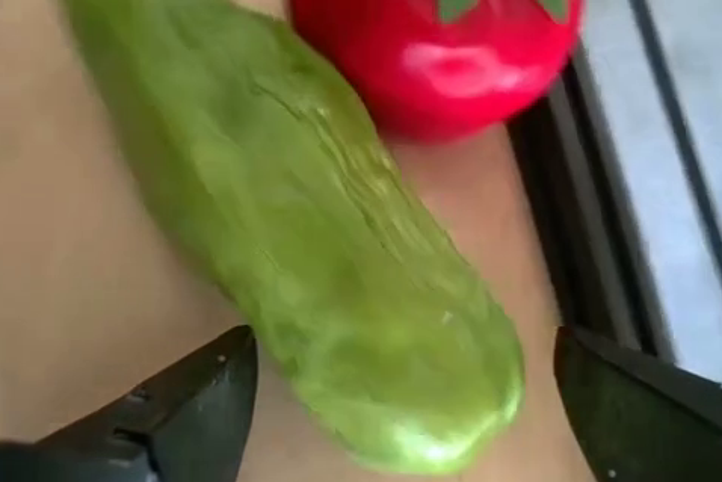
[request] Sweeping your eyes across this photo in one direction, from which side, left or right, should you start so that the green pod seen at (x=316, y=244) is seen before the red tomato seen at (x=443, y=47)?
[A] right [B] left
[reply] B
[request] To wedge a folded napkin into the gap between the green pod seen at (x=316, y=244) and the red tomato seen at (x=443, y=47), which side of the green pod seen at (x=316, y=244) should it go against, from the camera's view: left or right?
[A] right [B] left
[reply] A
